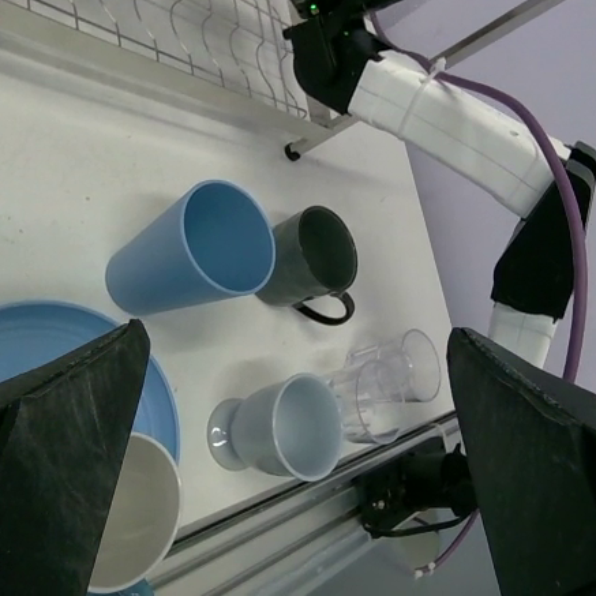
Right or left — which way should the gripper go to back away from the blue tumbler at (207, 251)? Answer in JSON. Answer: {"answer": "right"}
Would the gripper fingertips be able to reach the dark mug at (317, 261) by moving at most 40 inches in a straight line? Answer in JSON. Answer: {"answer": true}
